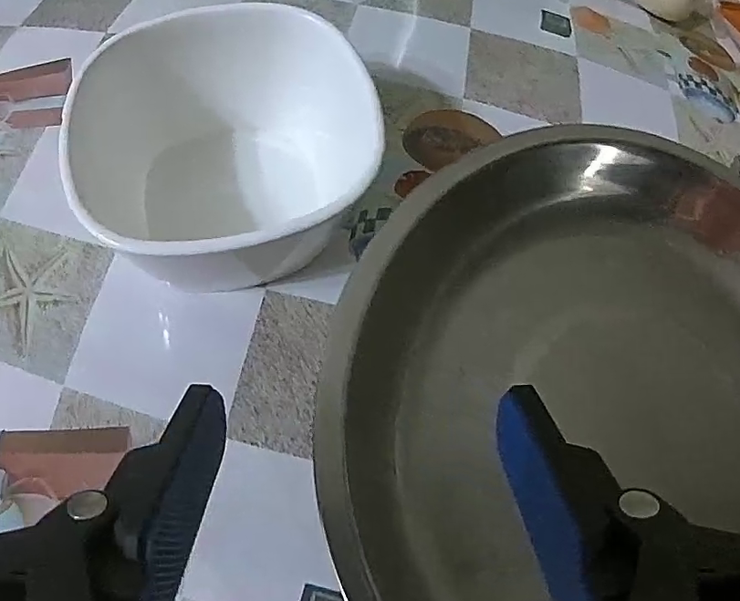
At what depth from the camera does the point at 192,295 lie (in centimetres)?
21.2

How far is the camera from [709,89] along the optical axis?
304 mm

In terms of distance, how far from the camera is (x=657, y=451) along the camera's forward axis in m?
0.18

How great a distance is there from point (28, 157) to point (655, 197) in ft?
0.93

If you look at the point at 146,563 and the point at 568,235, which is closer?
the point at 146,563

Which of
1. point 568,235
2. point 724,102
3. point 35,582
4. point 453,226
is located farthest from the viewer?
point 724,102

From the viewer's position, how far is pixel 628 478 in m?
0.18

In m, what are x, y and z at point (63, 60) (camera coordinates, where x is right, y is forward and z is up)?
(-0.167, 0.250, 0.127)

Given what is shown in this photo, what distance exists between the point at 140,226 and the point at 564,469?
19.0 centimetres

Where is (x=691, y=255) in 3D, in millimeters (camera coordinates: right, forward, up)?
(137, 211, 17)

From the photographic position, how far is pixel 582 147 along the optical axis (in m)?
0.20

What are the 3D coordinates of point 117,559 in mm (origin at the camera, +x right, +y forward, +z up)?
(-36, 68, -38)

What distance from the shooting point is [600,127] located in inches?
7.87

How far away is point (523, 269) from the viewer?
0.664 feet

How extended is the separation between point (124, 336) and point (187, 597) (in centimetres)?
10.1

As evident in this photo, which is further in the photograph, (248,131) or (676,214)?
(248,131)

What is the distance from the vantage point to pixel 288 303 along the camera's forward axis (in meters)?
0.22

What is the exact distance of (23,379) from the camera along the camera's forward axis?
188mm

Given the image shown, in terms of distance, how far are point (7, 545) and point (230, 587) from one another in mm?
122

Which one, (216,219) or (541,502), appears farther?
(216,219)

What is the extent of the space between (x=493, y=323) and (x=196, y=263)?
102 mm

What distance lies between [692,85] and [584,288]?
20.9 centimetres

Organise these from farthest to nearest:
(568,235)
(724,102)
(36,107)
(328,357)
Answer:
(724,102) > (36,107) > (568,235) > (328,357)
